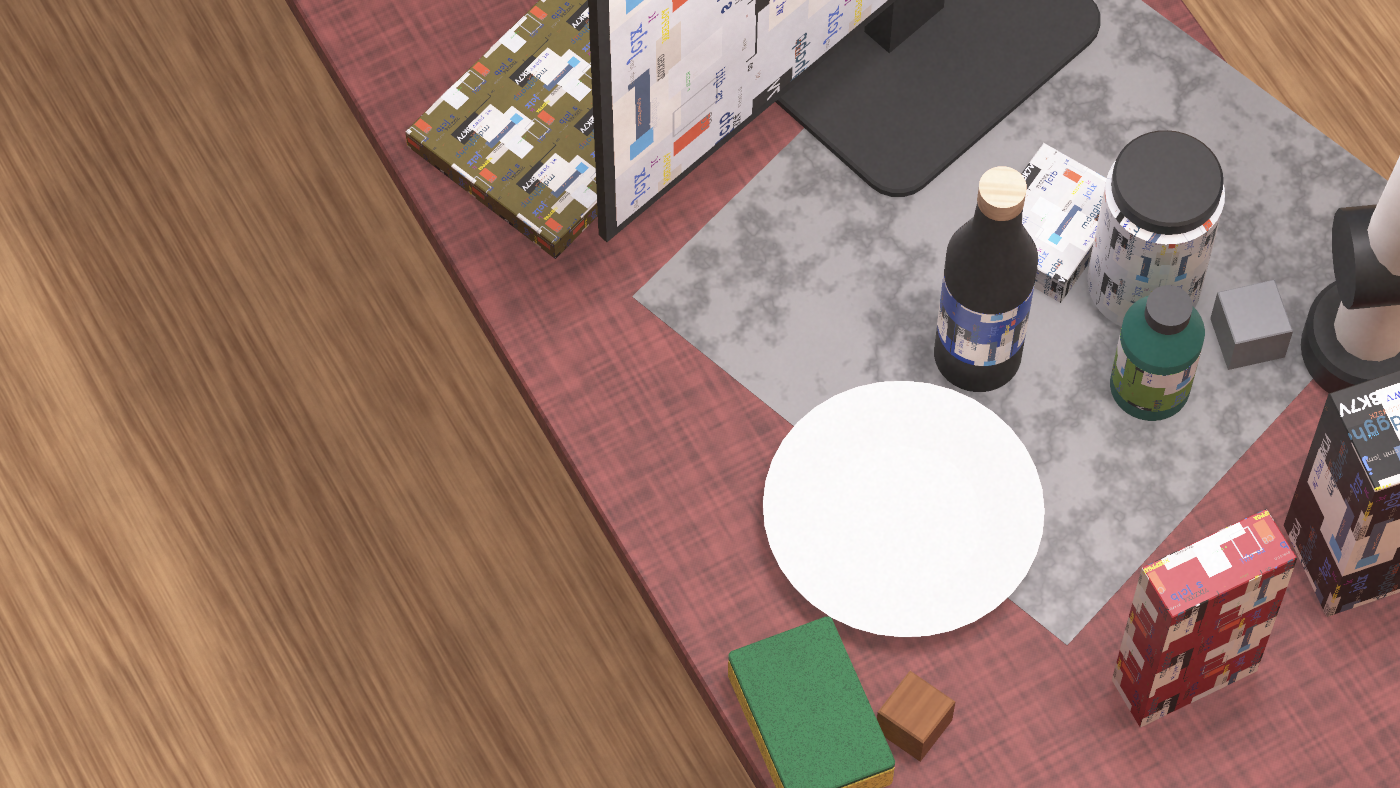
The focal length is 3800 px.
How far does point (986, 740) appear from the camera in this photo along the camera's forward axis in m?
2.472

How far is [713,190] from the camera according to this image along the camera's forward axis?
2.651 metres

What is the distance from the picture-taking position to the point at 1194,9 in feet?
11.530

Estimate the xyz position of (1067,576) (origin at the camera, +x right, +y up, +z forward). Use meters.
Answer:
(0.244, -0.121, 2.522)

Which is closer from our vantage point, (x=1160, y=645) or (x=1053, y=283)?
(x=1160, y=645)

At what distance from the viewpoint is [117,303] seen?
3377 millimetres

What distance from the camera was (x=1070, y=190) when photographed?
2.618 m

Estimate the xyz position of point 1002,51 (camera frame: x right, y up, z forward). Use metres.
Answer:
(0.214, 0.242, 2.689)

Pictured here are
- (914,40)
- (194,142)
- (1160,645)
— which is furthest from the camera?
(194,142)

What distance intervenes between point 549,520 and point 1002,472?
2.680 feet

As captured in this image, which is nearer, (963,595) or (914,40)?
(963,595)

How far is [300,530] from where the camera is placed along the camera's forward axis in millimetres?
3280

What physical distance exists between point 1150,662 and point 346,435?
1109 mm

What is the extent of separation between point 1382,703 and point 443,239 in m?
0.711

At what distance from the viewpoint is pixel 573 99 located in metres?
2.657

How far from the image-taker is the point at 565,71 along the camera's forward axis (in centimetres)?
266.7

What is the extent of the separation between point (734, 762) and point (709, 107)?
33.84 inches
